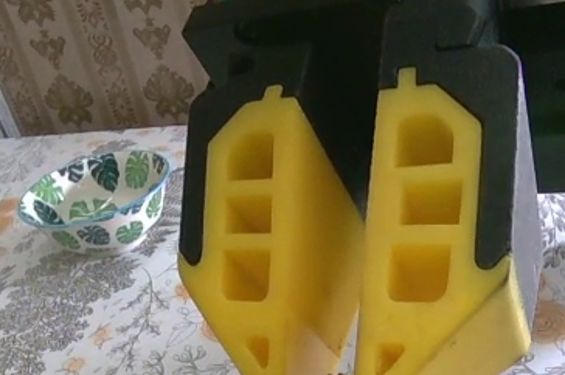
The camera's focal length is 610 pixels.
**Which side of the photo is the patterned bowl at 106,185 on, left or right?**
left

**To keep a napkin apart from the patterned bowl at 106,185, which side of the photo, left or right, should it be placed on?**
right

